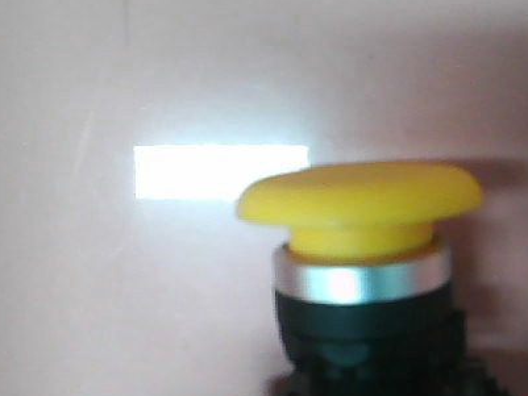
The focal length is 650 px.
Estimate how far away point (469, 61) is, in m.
0.122
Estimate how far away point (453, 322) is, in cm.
10.4
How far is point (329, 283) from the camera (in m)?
0.092
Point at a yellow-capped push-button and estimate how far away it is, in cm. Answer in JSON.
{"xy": [354, 212], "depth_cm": 8.7}
